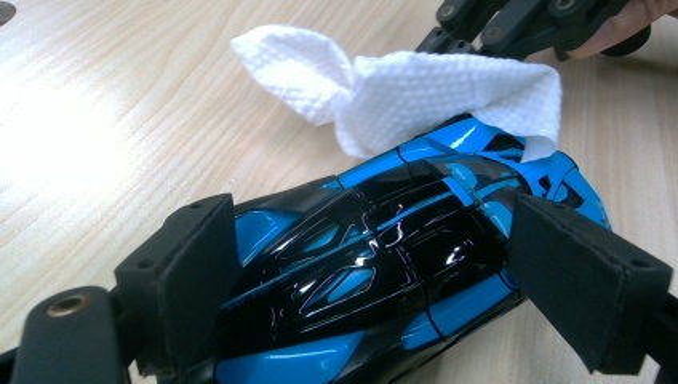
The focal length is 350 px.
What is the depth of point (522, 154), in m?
0.128
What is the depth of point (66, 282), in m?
0.123
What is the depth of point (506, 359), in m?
0.108
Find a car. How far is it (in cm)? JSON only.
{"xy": [373, 279], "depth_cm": 9.1}
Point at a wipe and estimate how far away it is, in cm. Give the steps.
Location: (387, 96)
Endpoints: (260, 82), (559, 127)
Apparent size = sqrt((559 - 260)^2 + (127 - 82)^2) = 302 px
Real size: about 11.5 cm
Depth = focal length * real size / apparent size = 350 * 11.5 / 302 = 13.3 cm
